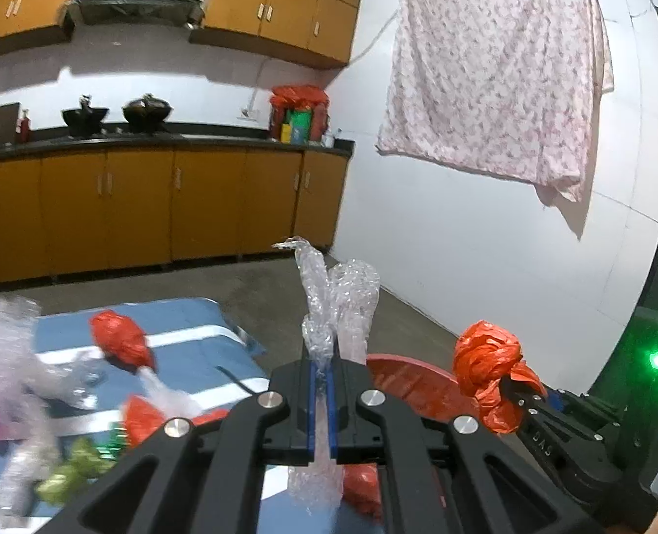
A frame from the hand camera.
Input: Depth-wise, which is further back, point (89, 244) or point (415, 104)?
A. point (89, 244) B. point (415, 104)
Output: B
Input: What is the depth value of point (264, 26)?
A. 2.68 meters B. 1.40 meters
Output: B
Input: Compute the depth of point (528, 133) in camera coordinates.
A. 1.02 meters B. 0.18 meters C. 0.33 meters D. 0.58 meters
Output: A
Input: Point (522, 213) or point (180, 222): which one is farther away from the camera?
A. point (522, 213) B. point (180, 222)
Output: B
Input: Where along the depth axis is point (256, 61), counting from the camera?
A. 0.49 meters B. 0.94 meters C. 3.46 meters D. 1.80 meters
Output: D
